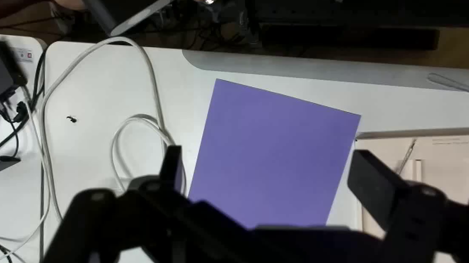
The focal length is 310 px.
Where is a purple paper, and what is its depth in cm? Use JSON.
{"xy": [278, 138], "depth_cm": 56.7}
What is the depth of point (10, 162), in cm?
72.0
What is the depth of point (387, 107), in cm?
51.3
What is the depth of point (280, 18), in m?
0.531
